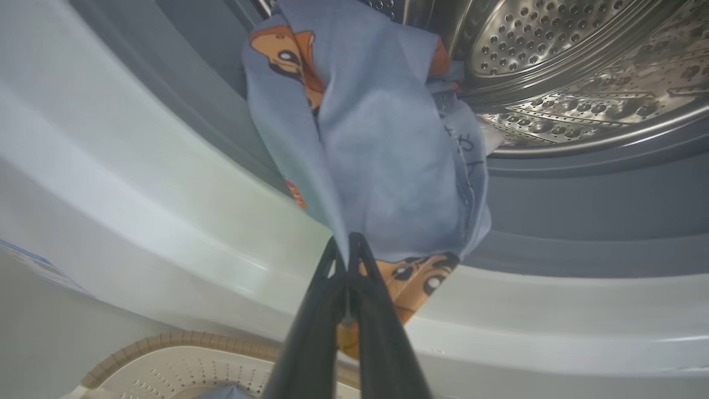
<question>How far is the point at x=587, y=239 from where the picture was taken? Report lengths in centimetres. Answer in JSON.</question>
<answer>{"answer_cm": 10.0}</answer>
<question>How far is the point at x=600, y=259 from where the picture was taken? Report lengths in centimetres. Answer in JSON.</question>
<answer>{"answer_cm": 10.8}</answer>
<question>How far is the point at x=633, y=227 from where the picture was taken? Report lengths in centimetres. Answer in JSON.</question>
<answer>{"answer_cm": 9.9}</answer>
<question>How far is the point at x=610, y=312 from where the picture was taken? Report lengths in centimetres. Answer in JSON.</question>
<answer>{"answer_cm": 13.4}</answer>
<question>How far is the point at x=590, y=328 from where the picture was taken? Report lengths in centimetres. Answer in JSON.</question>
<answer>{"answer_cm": 14.2}</answer>
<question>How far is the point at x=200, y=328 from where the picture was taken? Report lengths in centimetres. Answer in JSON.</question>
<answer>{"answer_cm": 19.2}</answer>
